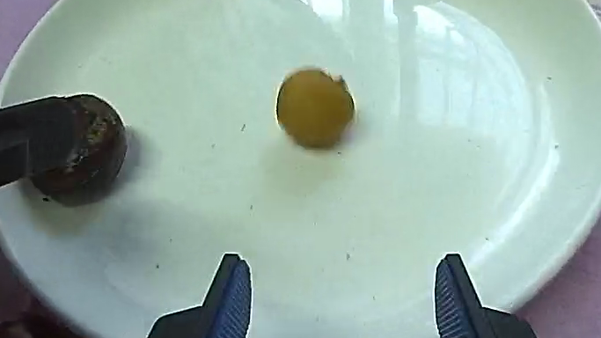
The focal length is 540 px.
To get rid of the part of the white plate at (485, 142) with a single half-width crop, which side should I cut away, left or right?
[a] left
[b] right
[b] right
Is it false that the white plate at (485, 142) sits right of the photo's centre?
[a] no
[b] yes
[a] no
